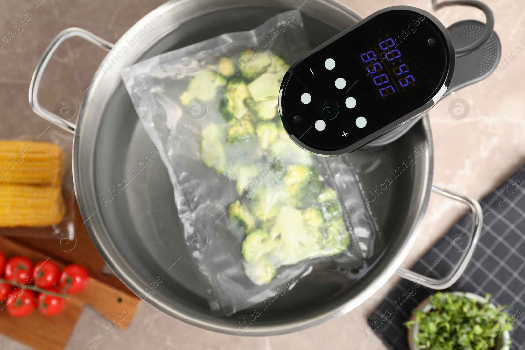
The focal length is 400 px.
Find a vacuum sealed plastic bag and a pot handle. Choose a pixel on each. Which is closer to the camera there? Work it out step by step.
Vacuum sealed plastic bag: pixel (248, 165), depth ~ 37.4 cm
Pot handle: pixel (43, 65), depth ~ 33.7 cm
Depths: 33.7 < 37.4
Closer: pot handle
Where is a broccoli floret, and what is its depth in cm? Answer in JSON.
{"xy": [302, 238], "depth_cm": 37.0}
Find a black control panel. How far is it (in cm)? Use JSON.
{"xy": [366, 80], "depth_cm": 29.0}
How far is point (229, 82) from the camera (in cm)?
37.8
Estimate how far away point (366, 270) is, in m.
0.378
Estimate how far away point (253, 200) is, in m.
0.375
